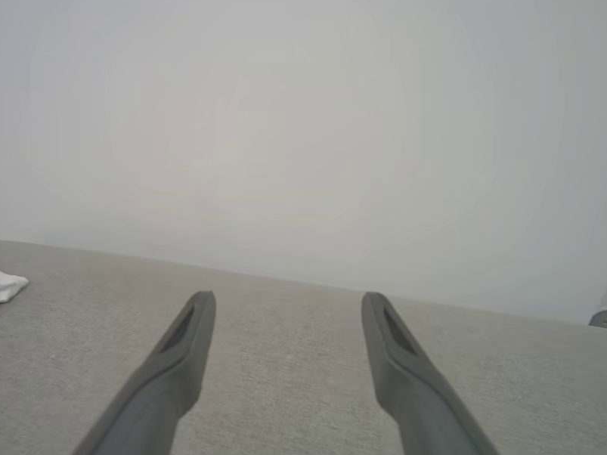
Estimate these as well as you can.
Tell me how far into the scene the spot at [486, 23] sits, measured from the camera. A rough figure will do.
Roughly 40 cm from the viewpoint.
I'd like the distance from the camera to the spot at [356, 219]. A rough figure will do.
I'd estimate 52 cm.
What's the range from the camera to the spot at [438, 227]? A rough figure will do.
Approximately 50 cm.
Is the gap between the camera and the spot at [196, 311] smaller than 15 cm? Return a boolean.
true
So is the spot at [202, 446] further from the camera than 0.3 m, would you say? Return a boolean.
false
